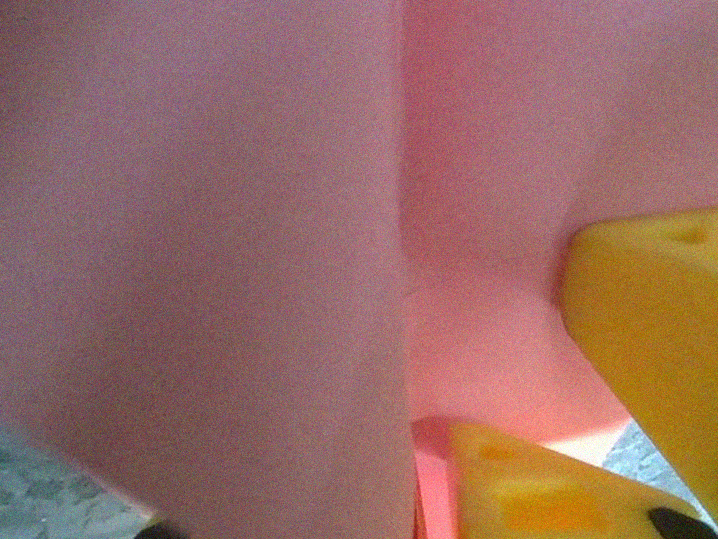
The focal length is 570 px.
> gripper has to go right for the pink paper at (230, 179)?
no
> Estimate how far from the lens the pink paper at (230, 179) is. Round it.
0.06m
